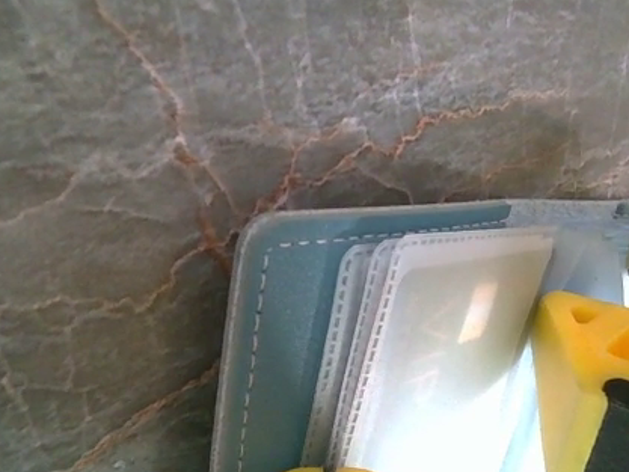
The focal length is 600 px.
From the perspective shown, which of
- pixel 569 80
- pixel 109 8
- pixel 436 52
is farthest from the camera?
pixel 569 80

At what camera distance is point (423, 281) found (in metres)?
0.097

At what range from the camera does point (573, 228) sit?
12.2 cm

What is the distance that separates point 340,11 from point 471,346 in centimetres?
6.5

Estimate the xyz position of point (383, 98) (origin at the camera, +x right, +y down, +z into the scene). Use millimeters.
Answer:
(10, -20, 90)

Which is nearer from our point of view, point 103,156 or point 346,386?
point 103,156

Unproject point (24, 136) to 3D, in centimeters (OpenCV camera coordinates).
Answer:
(-3.1, -1.1, 6.5)

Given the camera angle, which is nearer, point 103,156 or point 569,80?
point 103,156

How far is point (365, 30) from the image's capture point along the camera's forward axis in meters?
0.085

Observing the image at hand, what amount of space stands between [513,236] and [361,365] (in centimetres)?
3.9

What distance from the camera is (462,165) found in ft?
0.343

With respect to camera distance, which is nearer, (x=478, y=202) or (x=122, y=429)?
(x=122, y=429)

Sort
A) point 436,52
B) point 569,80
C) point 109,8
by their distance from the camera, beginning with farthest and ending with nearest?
point 569,80, point 436,52, point 109,8

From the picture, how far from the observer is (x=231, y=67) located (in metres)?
0.076

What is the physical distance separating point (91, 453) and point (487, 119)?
8.3 centimetres

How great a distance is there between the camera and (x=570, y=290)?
12.8 cm

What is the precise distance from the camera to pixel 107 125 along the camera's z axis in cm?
7.0

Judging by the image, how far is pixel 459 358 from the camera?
0.110 m

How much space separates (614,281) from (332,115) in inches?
3.57

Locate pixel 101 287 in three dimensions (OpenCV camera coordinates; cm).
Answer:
(-2.7, 0.7, 7.6)

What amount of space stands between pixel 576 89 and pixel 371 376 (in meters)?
0.068

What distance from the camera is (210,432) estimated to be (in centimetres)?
9.4

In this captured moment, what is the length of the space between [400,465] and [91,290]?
0.068m
